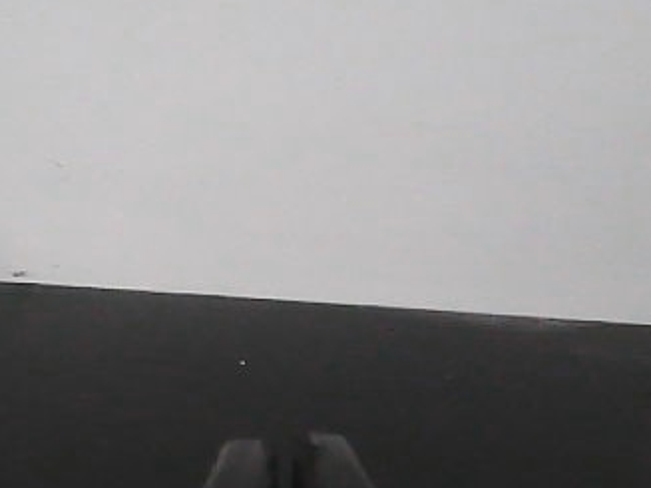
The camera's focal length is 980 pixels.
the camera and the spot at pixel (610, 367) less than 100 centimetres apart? yep
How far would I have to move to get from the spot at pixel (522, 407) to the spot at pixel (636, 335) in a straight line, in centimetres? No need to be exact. 18 centimetres
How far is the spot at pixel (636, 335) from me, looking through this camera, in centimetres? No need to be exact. 84 centimetres
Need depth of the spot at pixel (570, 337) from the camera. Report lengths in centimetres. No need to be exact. 83 centimetres
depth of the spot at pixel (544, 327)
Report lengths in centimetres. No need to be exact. 85 centimetres
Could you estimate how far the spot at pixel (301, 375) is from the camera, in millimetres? 740 millimetres
